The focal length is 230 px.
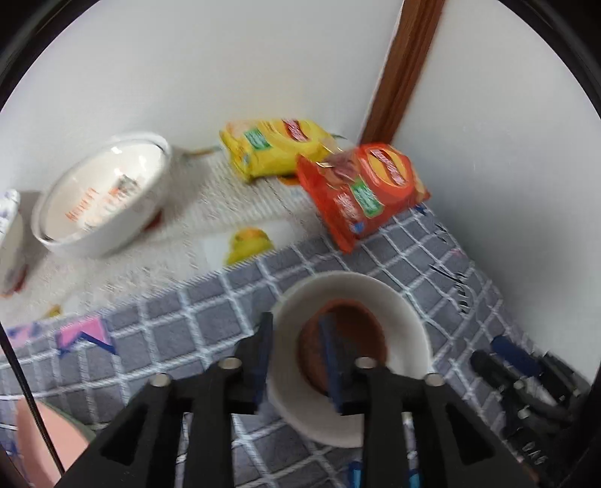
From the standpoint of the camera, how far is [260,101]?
31.8cm

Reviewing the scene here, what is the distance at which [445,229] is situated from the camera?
12.63 inches

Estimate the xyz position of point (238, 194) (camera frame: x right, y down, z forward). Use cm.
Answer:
(-7.4, -8.5, 28.0)

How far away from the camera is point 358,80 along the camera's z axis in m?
0.359

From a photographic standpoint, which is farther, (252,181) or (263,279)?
(252,181)

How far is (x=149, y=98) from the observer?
0.710 feet

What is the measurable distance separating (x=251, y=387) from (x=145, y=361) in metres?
0.148

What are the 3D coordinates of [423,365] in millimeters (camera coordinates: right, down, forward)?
(93, 77, 139)

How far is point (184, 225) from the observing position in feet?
0.783

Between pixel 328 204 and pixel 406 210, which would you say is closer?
pixel 328 204

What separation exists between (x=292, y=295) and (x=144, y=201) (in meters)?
0.160

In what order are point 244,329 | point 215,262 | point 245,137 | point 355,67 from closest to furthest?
point 244,329
point 215,262
point 245,137
point 355,67

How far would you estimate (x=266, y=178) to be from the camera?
0.307 metres

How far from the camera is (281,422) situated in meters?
0.150

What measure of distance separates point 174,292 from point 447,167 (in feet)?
1.689

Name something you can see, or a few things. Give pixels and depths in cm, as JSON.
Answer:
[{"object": "white mat", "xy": [210, 210], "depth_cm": 25.7}, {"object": "orange snack bag", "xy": [361, 192], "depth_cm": 24.3}, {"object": "yellow snack bag", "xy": [271, 146], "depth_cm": 27.1}, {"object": "brown bowl", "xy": [353, 323], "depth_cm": 13.7}, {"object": "large white bowl", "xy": [101, 203], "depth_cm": 21.9}, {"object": "smaller white bowl", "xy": [394, 300], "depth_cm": 16.8}]

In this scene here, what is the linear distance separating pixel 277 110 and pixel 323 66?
12.6 cm

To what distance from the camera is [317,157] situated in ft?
1.008
